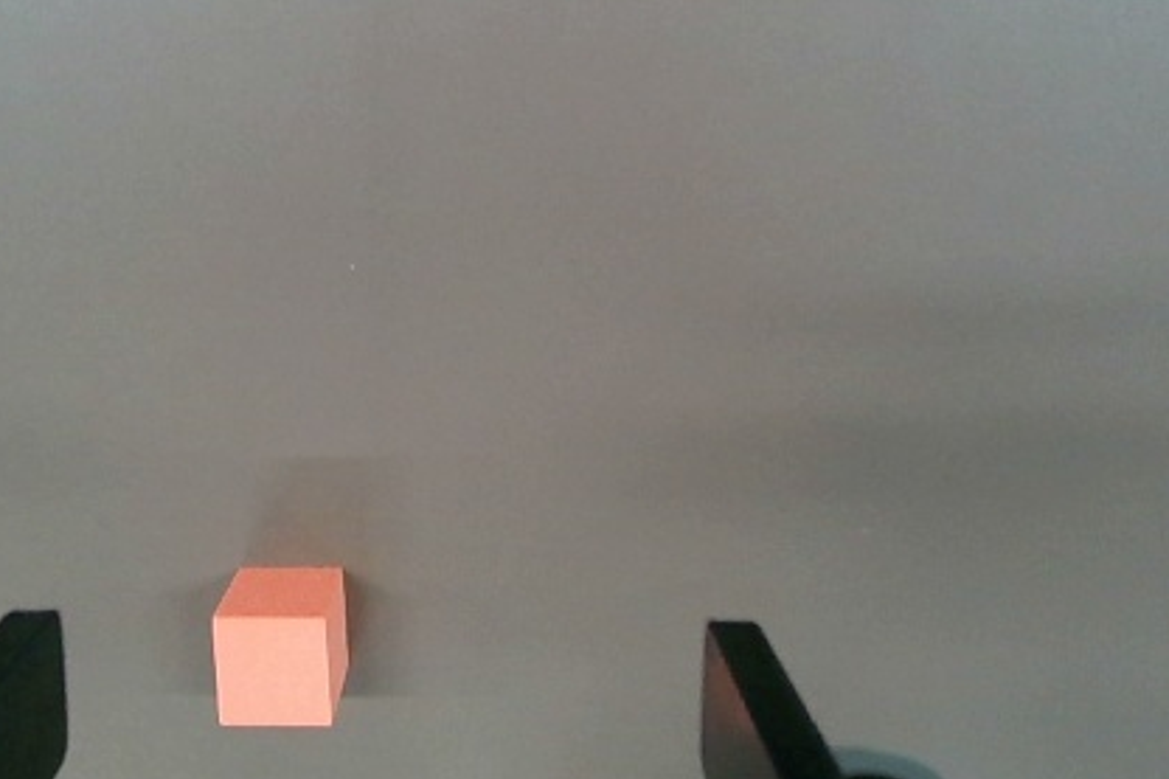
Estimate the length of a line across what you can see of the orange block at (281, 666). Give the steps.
Actual size ≈ 8.4 cm
Edges: (281, 566), (281, 726)
Size in the image = 726 - 566 = 160 px
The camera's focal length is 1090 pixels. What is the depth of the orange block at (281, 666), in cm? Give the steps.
Distance = focal length * actual size / size in the image = 1090 * 8.4 / 160 = 57.2 cm
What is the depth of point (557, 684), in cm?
62.9
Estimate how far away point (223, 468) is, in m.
0.612
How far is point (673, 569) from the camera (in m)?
0.613
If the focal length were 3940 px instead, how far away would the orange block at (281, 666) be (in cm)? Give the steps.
Distance = focal length * actual size / size in the image = 3940 * 8.4 / 160 = 206.8 cm
